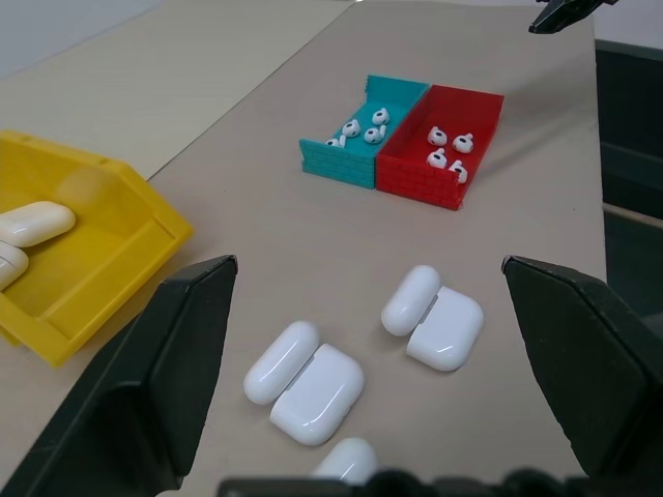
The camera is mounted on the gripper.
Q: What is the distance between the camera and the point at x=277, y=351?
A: 202mm
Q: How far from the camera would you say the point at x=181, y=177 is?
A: 364mm
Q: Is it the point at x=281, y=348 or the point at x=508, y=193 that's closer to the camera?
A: the point at x=281, y=348
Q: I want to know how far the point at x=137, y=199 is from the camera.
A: 257mm
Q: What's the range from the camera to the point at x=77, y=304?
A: 224mm
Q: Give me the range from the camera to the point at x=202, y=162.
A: 379mm
